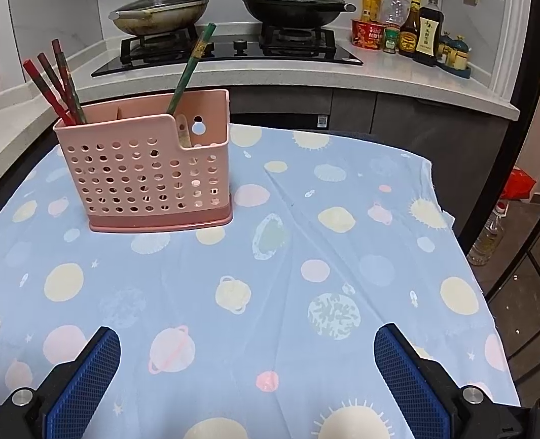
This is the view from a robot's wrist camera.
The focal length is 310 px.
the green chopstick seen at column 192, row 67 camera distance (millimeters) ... 281
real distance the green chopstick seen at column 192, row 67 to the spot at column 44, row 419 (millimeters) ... 307
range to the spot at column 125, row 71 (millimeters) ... 724
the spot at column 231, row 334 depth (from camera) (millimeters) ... 264
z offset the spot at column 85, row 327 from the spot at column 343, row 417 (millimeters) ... 44
